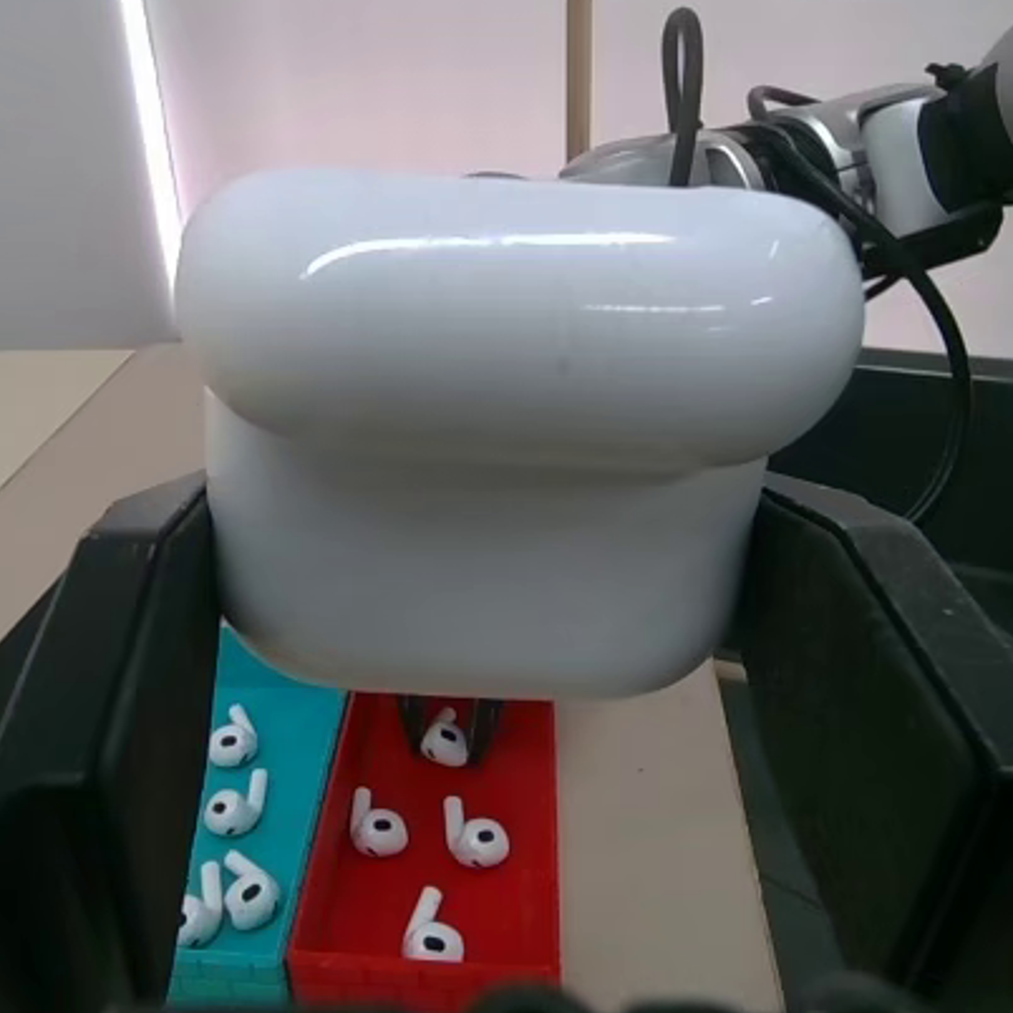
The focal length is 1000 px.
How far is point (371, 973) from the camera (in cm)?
25.2
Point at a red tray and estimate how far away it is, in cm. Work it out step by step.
Pixel: (359, 898)
Endpoints: (313, 850), (555, 862)
Size in the image = sqrt((555 - 313)**2 + (862 - 850)**2) = 242 px
True size ~ 7.3 cm
Depth = focal length * true size / size in the image = 1000 * 7.3 / 242 = 30.2 cm
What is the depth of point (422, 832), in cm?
31.7
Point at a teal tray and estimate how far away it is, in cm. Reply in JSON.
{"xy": [296, 716], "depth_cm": 37.3}
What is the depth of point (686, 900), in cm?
27.9
